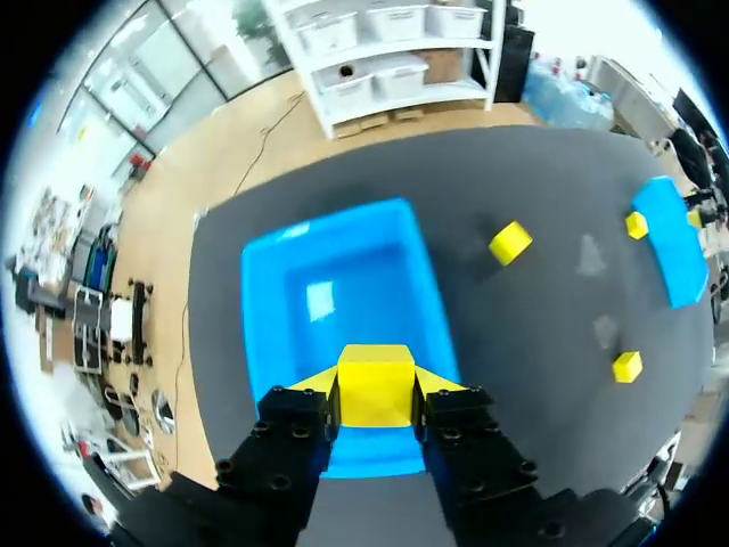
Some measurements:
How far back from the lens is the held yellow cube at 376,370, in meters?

Around 0.103 m.

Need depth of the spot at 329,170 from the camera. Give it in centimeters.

Around 31.9 cm.

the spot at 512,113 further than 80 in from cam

No.

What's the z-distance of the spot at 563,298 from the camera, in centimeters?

Around 22.0 cm.

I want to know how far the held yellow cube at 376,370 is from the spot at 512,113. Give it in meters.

Around 1.884 m.

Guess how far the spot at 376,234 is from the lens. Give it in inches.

Around 9.5 in.

